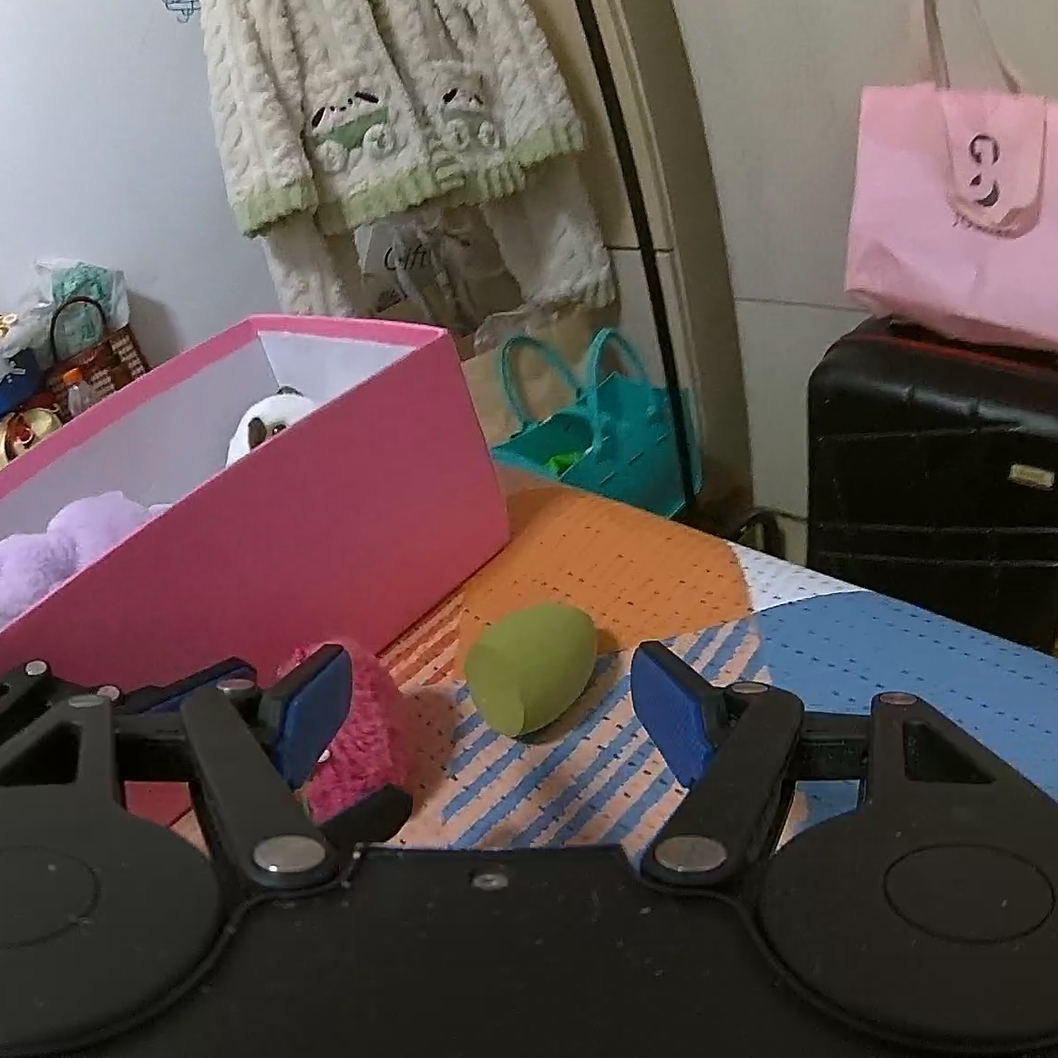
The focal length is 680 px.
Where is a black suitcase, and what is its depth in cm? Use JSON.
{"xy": [958, 463], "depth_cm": 57.4}
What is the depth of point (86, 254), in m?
1.226
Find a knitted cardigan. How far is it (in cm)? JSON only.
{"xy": [381, 68], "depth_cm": 83.2}
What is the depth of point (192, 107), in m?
1.232
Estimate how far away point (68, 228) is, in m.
1.181
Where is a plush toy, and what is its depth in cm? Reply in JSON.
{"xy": [22, 566], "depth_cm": 26.2}
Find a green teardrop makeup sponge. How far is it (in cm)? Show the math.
Location: (528, 669)
Edge pixels: (475, 704), (593, 625)
Span in pixels = sqrt((593 - 475)**2 + (704 - 625)**2) = 142 px
True span ~ 5.0 cm
Distance = focal length * true span / span in pixels = 680 * 5.0 / 142 = 23.9 cm
